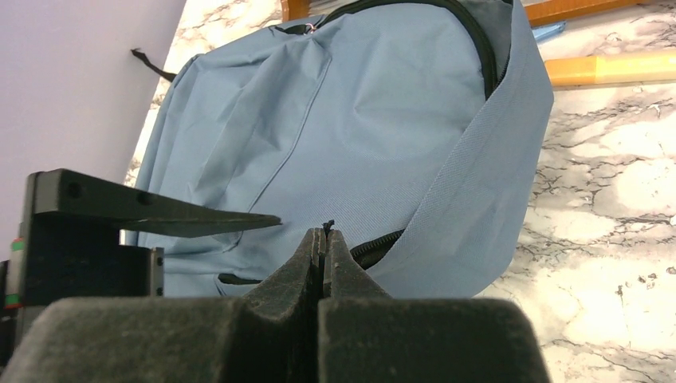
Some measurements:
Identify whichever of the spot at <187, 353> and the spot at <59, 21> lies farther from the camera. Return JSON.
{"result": "spot at <59, 21>"}
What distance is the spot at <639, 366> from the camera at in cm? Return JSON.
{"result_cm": 24.7}
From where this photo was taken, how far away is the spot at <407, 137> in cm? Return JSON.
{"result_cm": 27.0}
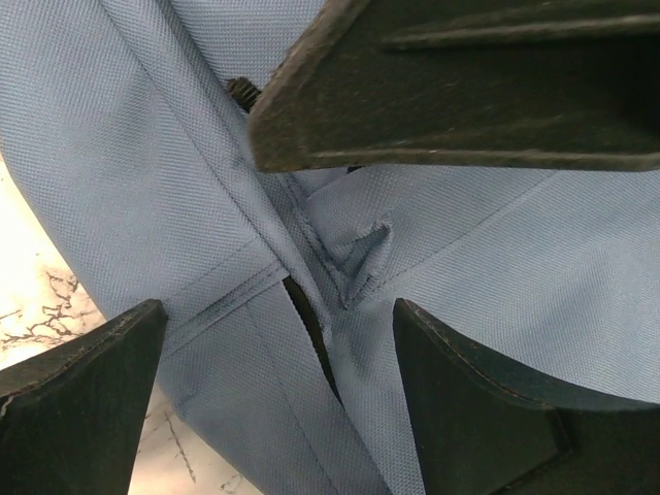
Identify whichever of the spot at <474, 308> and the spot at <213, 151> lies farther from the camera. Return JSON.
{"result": "spot at <474, 308>"}
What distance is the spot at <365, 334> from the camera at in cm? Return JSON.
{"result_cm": 15.8}
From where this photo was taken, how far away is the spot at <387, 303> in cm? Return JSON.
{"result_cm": 16.1}
